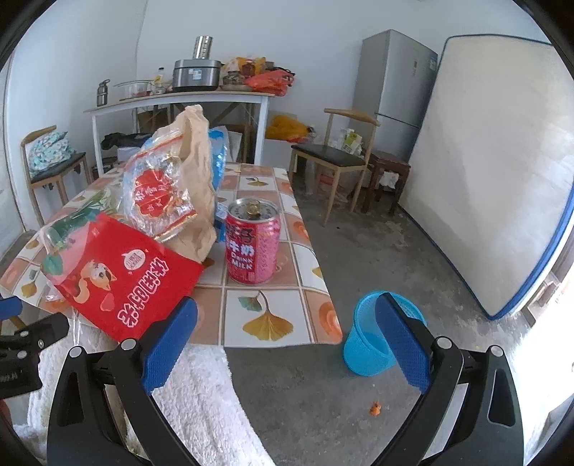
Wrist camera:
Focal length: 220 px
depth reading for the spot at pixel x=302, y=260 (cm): 32.6
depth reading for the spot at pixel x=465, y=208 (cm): 106.7
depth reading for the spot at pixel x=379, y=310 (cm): 10.4
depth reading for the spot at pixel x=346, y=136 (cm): 201.6
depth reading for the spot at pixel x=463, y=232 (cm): 107.6
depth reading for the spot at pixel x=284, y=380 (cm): 57.5
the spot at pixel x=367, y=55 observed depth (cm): 154.2
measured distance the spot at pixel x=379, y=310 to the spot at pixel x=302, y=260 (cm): 22.3
